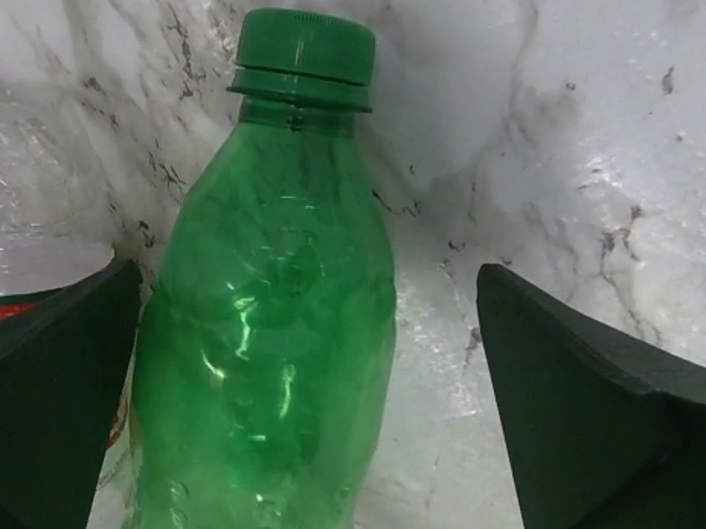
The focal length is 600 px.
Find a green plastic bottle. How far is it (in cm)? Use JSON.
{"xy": [270, 333], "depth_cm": 11.3}
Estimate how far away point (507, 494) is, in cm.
18.7
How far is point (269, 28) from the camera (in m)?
0.12
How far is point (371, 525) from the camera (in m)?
0.20
